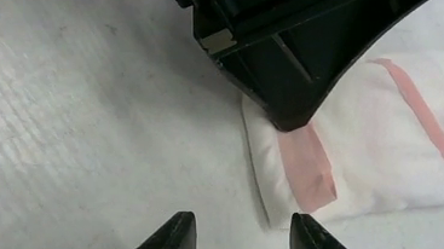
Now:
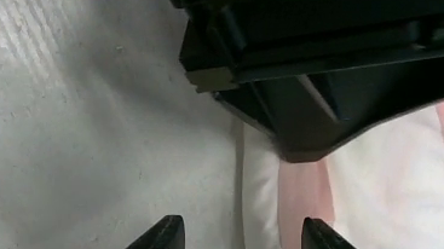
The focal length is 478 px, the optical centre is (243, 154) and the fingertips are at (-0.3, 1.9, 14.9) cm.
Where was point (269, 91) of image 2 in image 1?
[256, 66]
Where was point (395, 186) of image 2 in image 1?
[374, 141]
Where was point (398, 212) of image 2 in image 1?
[382, 161]
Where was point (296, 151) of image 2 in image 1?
[287, 118]
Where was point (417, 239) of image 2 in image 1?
[405, 183]
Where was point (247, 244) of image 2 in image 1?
[270, 203]
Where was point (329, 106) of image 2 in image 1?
[302, 67]
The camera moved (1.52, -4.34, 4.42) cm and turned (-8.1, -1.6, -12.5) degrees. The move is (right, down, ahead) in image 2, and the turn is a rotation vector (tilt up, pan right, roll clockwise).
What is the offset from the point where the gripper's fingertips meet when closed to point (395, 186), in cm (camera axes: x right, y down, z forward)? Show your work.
Same point in image 1: (374, 141)
Lens distortion: small
Without the rotation = (374, 141) rotated by (8.1, 1.6, 12.5) degrees = (397, 104)
Shift in y = 104 - 186 = -82 px
Pixels from centre = 104 - 154 = -50 px
Depth = (focal length * move down - pixels from centre * move ahead) / shift = (478 * (-4.34) - (-50) * 4.42) / (-82) = (-2074.52 - (-221)) / (-82) = -1853.52 / (-82) = 22.6 cm
Right of the camera = (x - centre x) * depth / focal length = (395 - 243) * 22.6 / 478 = 7.2 cm
Down from the camera = (y - centre y) * depth / focal length = (186 - 154) * 22.6 / 478 = 1.5 cm
Offset = (right, down, depth) - fingertips = (7.2, 1.5, 22.6) - (-0.3, 1.9, 14.9) = (7.5, -0.4, 7.7) cm
Would the fingertips close on that exact spot? no
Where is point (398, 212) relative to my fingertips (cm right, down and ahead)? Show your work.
Same point in image 1: (382, 161)
Lens distortion: small
Without the rotation = (382, 161) rotated by (8.1, 1.6, 12.5) degrees = (400, 125)
Shift in y = 125 - 212 = -87 px
Pixels from centre = 125 - 154 = -29 px
Depth = (focal length * move down - pixels from centre * move ahead) / shift = (478 * (-4.34) - (-29) * 4.42) / (-87) = (-2074.52 - (-128.18)) / (-87) = -1946.34 / (-87) = 22.4 cm
Right of the camera = (x - centre x) * depth / focal length = (398 - 243) * 22.4 / 478 = 7.3 cm
Down from the camera = (y - centre y) * depth / focal length = (212 - 154) * 22.4 / 478 = 2.7 cm
Offset = (right, down, depth) - fingertips = (7.3, 2.7, 22.4) - (-0.3, 1.9, 14.9) = (7.6, 0.8, 7.5) cm
Would the fingertips close on that exact spot? no
